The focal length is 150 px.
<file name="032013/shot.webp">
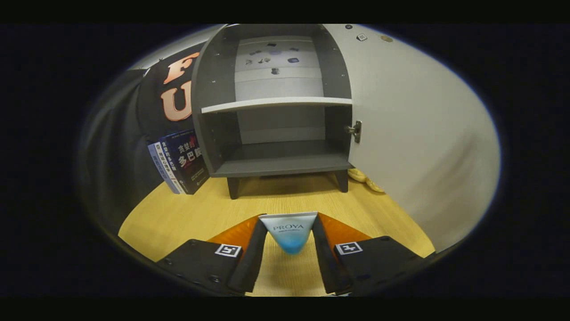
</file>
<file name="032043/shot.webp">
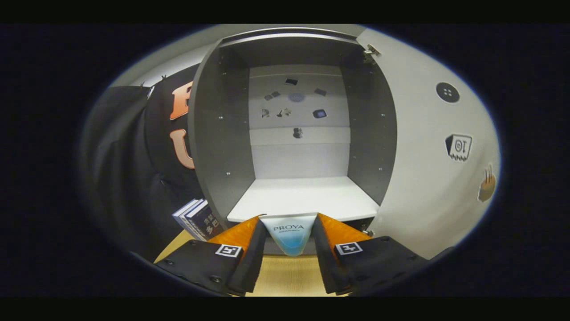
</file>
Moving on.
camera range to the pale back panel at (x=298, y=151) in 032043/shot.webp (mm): 520
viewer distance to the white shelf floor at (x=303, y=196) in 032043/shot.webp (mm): 411
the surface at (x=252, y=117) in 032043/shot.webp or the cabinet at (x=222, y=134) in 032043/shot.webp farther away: surface at (x=252, y=117) in 032043/shot.webp
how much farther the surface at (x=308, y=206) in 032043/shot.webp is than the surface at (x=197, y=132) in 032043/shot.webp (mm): 140
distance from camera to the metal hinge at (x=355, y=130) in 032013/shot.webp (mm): 189
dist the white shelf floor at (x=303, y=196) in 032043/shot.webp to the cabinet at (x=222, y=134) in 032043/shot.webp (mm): 288
